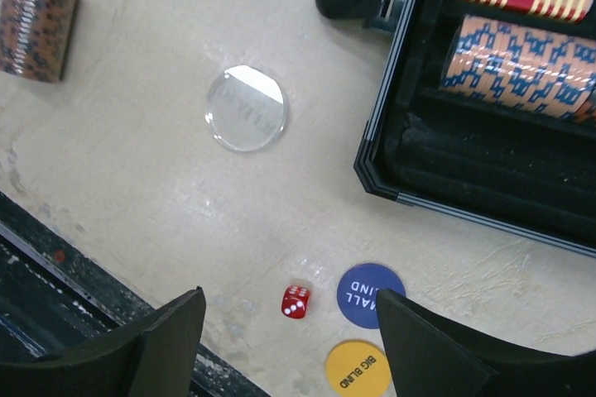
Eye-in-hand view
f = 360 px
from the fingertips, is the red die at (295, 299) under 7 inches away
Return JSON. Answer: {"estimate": true}
